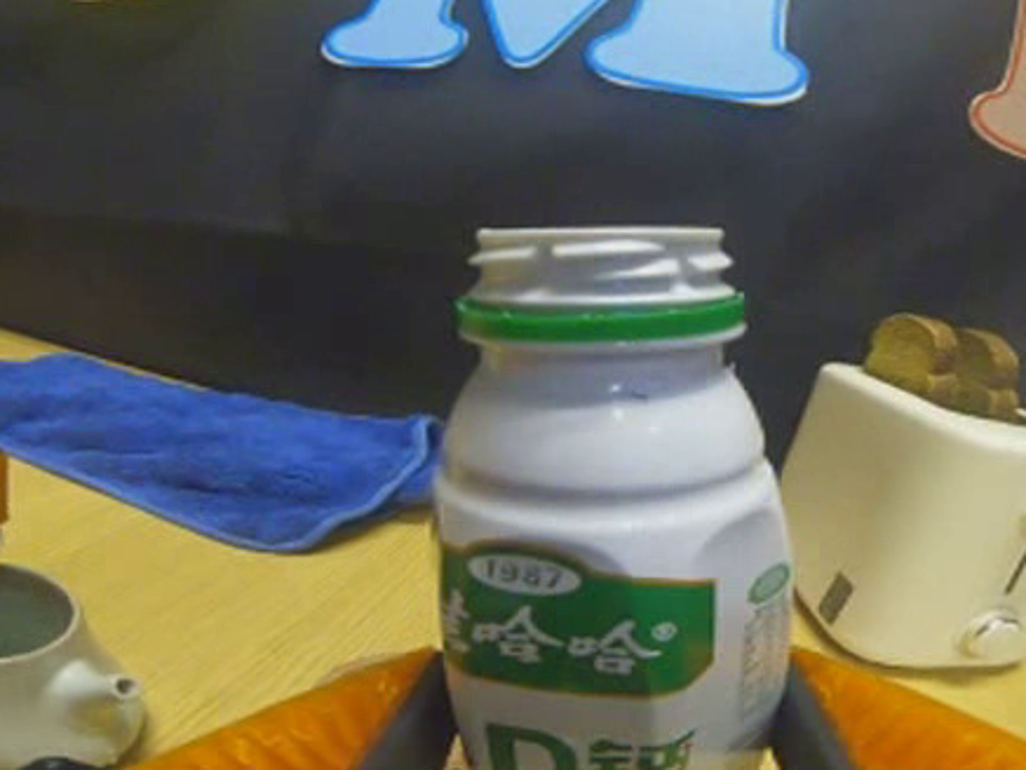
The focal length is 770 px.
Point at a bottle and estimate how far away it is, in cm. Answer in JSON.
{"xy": [604, 491], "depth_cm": 10.0}
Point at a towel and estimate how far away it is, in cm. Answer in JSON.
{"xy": [144, 433], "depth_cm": 42.2}
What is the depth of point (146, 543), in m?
0.323
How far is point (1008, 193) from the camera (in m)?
0.451
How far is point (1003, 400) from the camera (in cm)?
33.2
